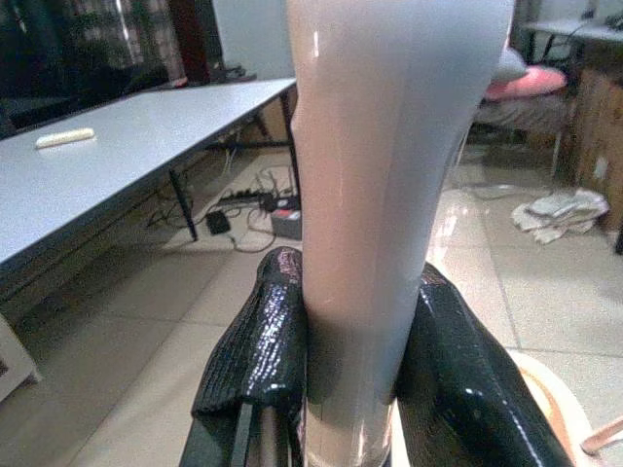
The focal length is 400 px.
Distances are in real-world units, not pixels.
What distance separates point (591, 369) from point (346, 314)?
3.597ft

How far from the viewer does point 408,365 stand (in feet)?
0.247

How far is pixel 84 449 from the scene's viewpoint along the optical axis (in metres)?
0.915

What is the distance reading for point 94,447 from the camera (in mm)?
916

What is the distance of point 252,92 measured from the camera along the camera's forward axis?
3.861 ft

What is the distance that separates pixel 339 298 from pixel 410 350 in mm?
21

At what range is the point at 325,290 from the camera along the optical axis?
65mm

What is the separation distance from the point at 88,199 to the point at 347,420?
0.600 meters

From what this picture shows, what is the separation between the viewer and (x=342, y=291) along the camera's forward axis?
0.063 metres

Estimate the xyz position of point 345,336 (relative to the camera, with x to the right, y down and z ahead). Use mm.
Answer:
(5, 18, 68)

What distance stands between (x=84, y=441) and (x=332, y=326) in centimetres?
112.7

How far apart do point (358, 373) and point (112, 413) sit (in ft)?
3.712

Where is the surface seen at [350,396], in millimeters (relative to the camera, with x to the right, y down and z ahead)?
(7, 32, 77)

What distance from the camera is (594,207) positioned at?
1336mm

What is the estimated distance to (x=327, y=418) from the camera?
0.083m

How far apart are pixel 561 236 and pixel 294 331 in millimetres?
1546

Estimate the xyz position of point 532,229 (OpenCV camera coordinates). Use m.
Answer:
(0.777, -0.016, 1.409)

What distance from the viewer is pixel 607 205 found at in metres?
1.332
